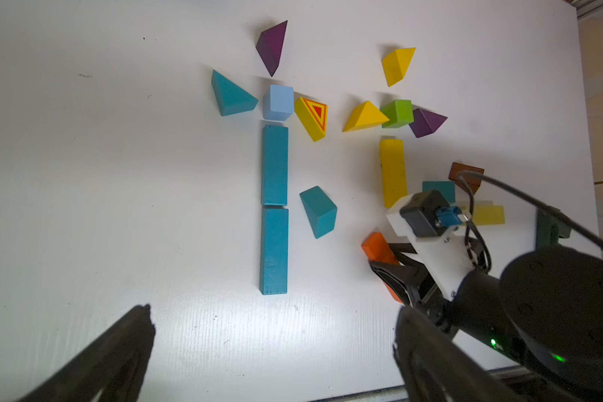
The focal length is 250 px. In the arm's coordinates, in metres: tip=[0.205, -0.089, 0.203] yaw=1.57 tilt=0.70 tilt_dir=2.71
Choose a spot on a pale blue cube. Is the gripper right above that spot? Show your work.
Pale blue cube: pixel (278, 103)
Going straight down, the gripper lands at: (215, 255)
Error right in the image ≈ 0.061 m
Error up in the image ≈ 0.160 m
Image right, in the arm's axes = (cos(yaw), sin(yaw)) = (cos(1.57), sin(1.57)) = (0.001, 1.000)
Image up, in the arm's axes = (-sin(yaw), cos(yaw)) = (-1.000, 0.001)
Move = error right · image right + error up · image up = 0.061 · (0.001, 1.000) + 0.160 · (-1.000, 0.001) = (-0.160, 0.061) m
New position = tip + move = (0.205, -0.089) + (-0.160, 0.061) = (0.045, -0.028) m
Length of the move = √((-0.160)² + 0.061²) = 0.171 m
Lined up (within 0.02 m)? 0.171 ≥ 0.02, so no
